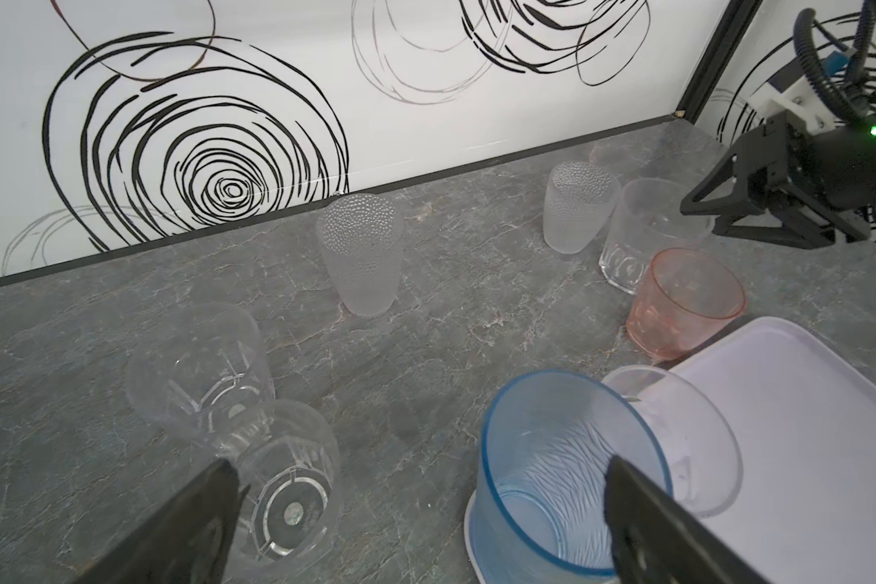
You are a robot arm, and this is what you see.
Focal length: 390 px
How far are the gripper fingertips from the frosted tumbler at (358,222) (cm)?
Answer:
27.6cm
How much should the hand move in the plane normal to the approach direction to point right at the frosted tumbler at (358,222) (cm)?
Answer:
left by 5.4cm; down by 4.7cm
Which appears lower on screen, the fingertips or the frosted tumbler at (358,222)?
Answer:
the fingertips
